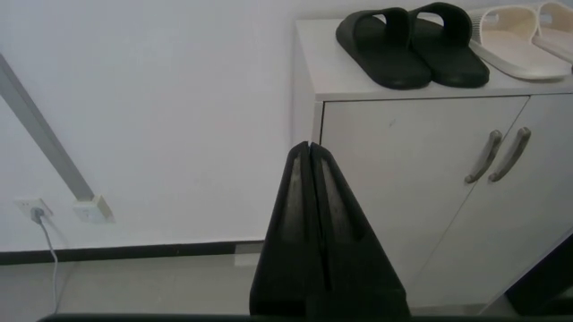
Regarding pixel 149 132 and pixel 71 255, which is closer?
pixel 149 132

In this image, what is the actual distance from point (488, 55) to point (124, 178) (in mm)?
677

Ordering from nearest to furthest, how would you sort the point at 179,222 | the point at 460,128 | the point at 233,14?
the point at 460,128 < the point at 233,14 < the point at 179,222

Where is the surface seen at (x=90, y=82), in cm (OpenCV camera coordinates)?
(-32.9, -14.2, 49.7)

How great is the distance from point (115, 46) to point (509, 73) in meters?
0.536

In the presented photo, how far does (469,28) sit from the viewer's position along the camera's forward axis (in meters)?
0.327

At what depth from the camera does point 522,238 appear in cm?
47.4

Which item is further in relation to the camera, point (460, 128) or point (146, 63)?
point (146, 63)

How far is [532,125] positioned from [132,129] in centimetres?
61.2

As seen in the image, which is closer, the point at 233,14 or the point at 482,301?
the point at 233,14

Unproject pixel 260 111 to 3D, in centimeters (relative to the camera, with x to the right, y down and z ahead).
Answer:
(-4.5, -10.2, 55.0)

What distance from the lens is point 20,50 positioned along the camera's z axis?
0.458 meters

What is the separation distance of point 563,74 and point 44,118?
75.8 centimetres

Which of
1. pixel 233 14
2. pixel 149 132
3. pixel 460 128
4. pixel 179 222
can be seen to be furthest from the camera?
pixel 179 222

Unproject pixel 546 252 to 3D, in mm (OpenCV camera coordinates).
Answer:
(462, 152, 509)

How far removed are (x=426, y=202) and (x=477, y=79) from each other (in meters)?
0.173

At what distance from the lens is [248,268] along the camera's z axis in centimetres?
81.8

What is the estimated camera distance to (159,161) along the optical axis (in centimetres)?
61.6

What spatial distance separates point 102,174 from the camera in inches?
24.85

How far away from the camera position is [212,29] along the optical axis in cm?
45.4

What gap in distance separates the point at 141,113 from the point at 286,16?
0.311 meters

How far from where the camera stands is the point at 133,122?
1.808 feet

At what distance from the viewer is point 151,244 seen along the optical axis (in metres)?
0.805
